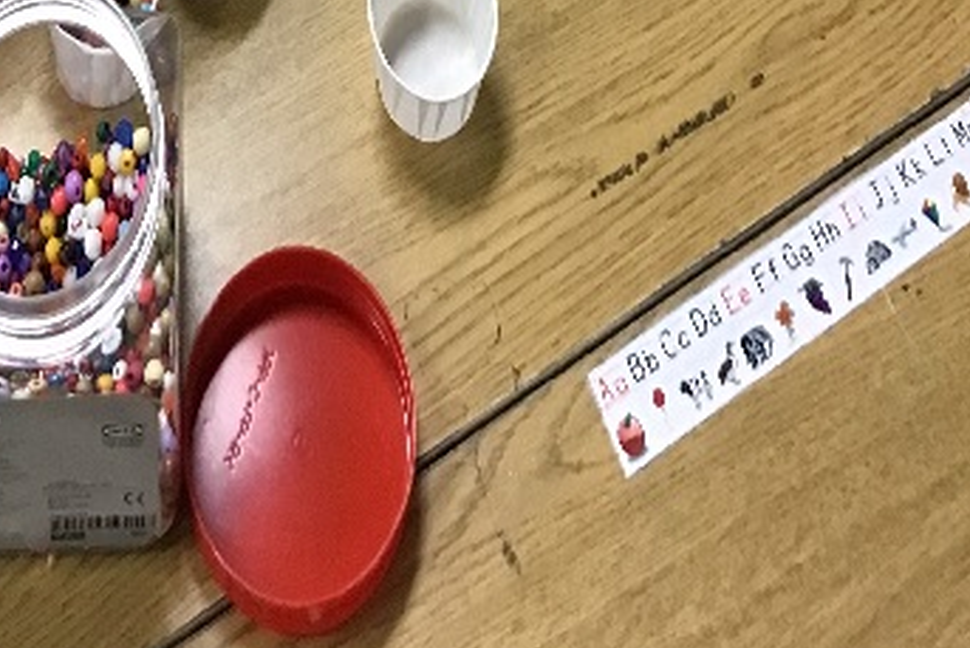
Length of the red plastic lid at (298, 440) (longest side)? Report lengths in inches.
That's around 3.9in.
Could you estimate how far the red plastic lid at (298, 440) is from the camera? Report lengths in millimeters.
It's 701mm away.
